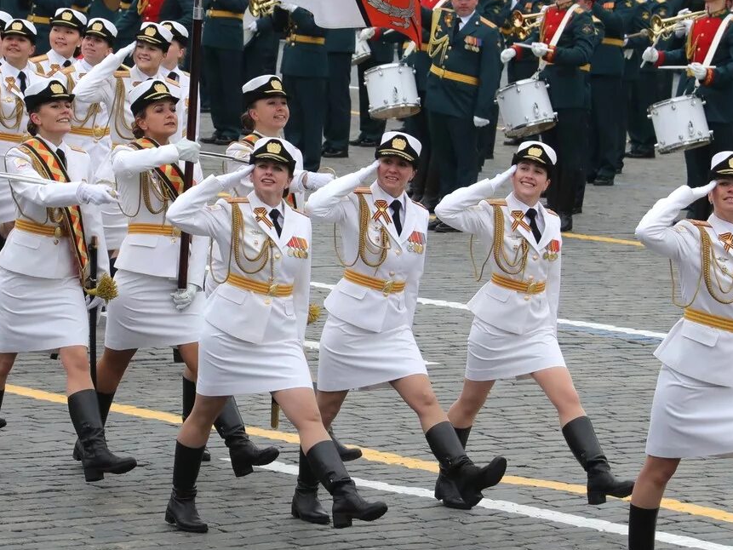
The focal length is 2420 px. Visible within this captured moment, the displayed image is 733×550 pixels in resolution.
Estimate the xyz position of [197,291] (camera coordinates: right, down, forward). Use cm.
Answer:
(-75, 7, 1074)

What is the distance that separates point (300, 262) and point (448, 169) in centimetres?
900

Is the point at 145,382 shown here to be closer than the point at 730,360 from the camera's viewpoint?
No

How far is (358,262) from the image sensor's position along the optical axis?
33.4 ft

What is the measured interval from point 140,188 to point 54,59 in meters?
4.45

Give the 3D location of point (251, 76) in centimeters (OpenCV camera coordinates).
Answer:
(-107, -185, 2241)

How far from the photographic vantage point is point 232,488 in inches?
416

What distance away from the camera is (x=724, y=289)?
9326mm

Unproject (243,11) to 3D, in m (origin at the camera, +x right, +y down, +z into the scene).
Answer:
(-1.11, -2.38, 21.77)

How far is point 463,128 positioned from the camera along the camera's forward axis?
18.5 metres

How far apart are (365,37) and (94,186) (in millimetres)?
11527

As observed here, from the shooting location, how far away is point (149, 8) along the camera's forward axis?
2150 cm

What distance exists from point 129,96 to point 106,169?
0.54 m

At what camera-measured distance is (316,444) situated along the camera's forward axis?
31.3 feet

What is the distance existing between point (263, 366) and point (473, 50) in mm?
9065

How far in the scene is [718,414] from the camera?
30.2ft

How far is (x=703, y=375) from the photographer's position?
30.3 ft

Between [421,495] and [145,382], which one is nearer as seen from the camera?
[421,495]

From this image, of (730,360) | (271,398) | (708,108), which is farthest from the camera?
(708,108)

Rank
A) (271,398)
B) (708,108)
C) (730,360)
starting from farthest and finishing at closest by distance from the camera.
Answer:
(708,108) > (271,398) > (730,360)

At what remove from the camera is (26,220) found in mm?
10391

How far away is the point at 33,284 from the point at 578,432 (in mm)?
2397

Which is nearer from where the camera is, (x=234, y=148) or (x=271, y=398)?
(x=234, y=148)
